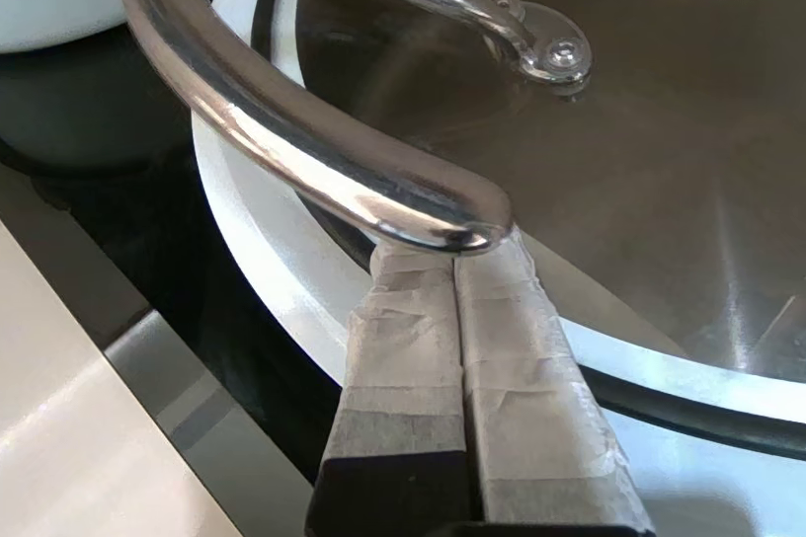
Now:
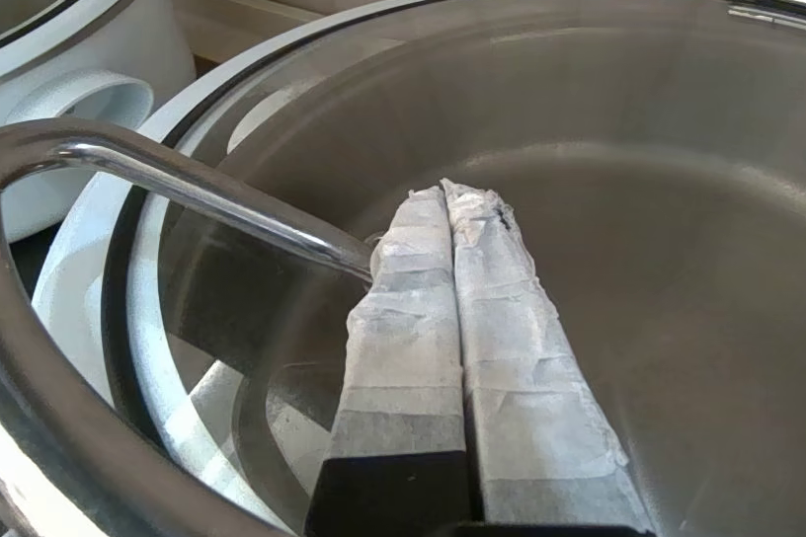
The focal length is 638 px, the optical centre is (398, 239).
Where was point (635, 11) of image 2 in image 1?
out of view
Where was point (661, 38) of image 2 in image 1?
out of view
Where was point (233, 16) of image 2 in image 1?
out of view
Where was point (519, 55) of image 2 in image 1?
out of view
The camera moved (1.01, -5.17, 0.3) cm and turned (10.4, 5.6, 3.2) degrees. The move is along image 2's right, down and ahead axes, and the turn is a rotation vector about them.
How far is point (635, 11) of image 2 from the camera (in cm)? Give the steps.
In image 1: out of view, so can't triangulate
Depth ≈ 27.8 cm
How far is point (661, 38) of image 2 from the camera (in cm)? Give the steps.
In image 1: out of view, so can't triangulate
Depth ≈ 27.7 cm
